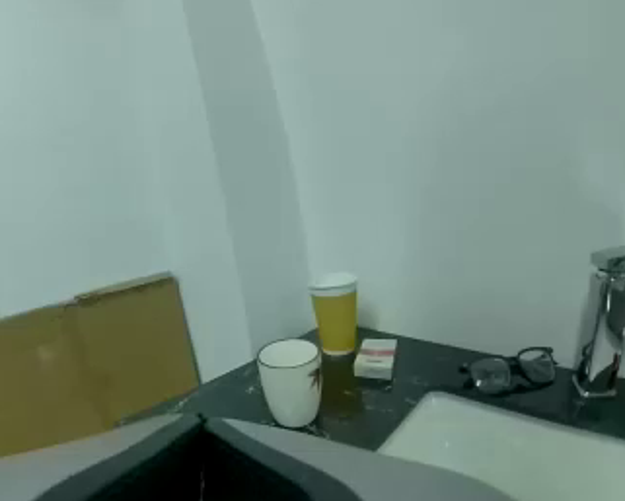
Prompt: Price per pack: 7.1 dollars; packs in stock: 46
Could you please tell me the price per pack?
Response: The price per pack is 7.1 dollars.

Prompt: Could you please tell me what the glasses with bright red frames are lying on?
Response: The frames are dark, not red; they're on the counter.

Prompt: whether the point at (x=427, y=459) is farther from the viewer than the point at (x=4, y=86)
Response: no

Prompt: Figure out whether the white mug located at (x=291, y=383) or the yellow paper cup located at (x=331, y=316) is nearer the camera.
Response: Going with the white mug.

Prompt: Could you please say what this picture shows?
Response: It shows a dark countertop beside a white sink, with a white mug, a yellow paper cup, a small box, a pair of glasses and a chrome tap.

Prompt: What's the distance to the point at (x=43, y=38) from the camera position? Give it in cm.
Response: The point at (x=43, y=38) sits about 47.4 cm away.

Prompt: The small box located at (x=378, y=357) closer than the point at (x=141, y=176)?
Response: yes

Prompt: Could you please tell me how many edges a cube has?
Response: Twelve edges.

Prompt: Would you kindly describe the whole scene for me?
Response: A dark, marbled counter runs along pale walls, with a white basin and a chrome tap at the right. A white mug, a yellow cup with a white lid, a small white box and dark-framed glasses sit on the counter. A brown cardboard piece stands at the left, and part of a gripper shows along the bottom edge.

